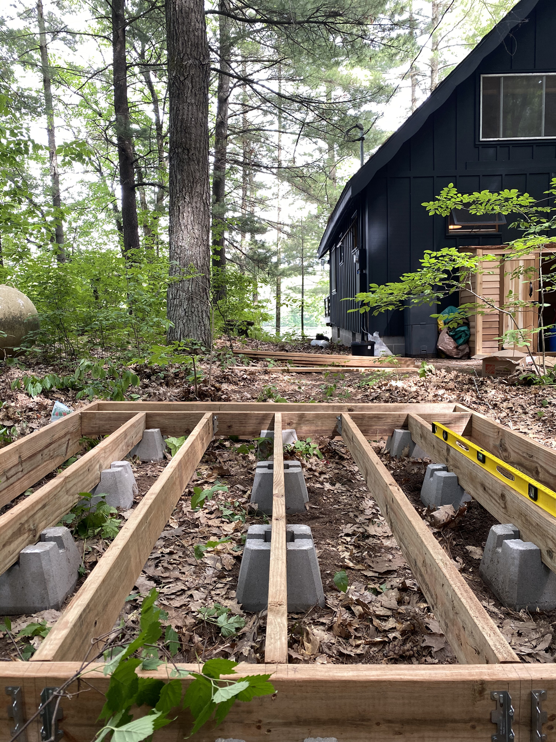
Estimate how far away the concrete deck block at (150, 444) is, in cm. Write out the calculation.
Edge pixels: (131, 450), (165, 450)
True span: about 28.1 cm
Span in pixels = 165 - 131 = 34 px
Focal length: about 500 px
Depth = focal length * true span / span in pixels = 500 * 28.1 / 34 = 413.2 cm
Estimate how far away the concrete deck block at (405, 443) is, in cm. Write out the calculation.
Edge pixels: (387, 450), (423, 450)
True span: about 30.3 cm
Span in pixels = 423 - 387 = 36 px
Depth = focal length * true span / span in pixels = 500 * 30.3 / 36 = 420.8 cm
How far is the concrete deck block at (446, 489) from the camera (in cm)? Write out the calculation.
Edge pixels: (420, 496), (471, 496)
True span: about 32.2 cm
Span in pixels = 471 - 420 = 51 px
Depth = focal length * true span / span in pixels = 500 * 32.2 / 51 = 315.7 cm
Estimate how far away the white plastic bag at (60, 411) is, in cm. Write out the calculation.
Edge pixels: (61, 402), (51, 422)
True span: about 20.0 cm
Span in pixels = sqrt((61 - 51)^2 + (422 - 402)^2) = 22 px
Depth = focal length * true span / span in pixels = 500 * 20.0 / 22 = 454.5 cm
